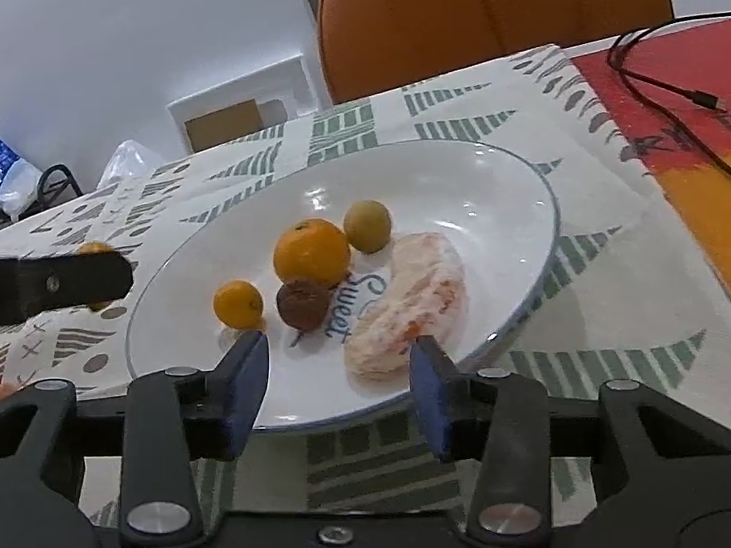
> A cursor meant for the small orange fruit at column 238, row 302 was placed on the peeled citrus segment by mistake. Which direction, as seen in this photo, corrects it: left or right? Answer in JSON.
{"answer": "left"}
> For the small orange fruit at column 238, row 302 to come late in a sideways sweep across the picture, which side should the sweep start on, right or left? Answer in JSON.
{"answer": "right"}
